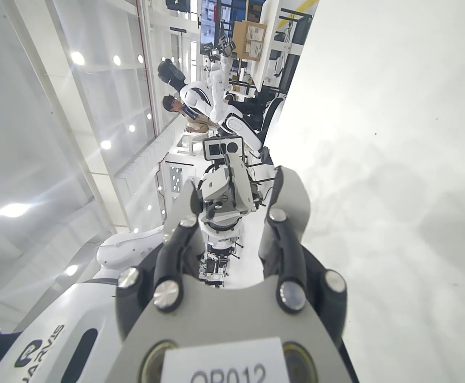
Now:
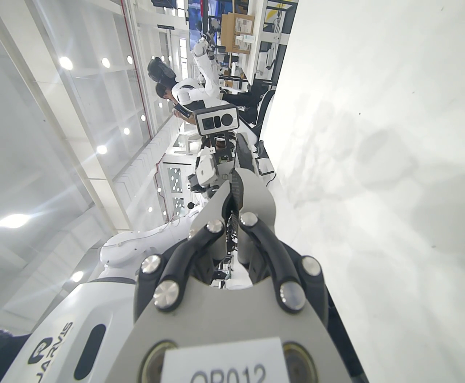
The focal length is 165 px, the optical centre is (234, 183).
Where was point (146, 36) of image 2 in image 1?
[158, 37]
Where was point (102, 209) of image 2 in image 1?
[102, 204]
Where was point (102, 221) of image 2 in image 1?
[101, 216]
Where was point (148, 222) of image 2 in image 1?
[147, 220]
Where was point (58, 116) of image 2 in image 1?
[65, 109]
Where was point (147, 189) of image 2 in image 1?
[148, 187]
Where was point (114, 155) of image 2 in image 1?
[117, 151]
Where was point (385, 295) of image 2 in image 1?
[393, 328]
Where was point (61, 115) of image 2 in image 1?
[69, 109]
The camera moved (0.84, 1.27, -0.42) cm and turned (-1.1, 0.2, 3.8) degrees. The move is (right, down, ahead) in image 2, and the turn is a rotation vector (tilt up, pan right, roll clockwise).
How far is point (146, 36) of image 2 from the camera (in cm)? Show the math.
Same point in image 1: (158, 37)
Lens distortion: small
With the camera's turn undone = (158, 37) rotated by (1.1, -0.2, -3.8) degrees = (146, 37)
Parallax in y = 37 − 36 = 1 px, too small to triangulate
Estimated depth ≈ 458.4 cm
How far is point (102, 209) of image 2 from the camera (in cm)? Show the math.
Same point in image 1: (102, 204)
Lens distortion: small
With the camera's turn undone = (102, 204) rotated by (1.1, -0.2, -3.8) degrees = (103, 210)
Parallax in x = 103 − 102 = 1 px, too small to triangulate
Estimated depth ≈ 413.8 cm
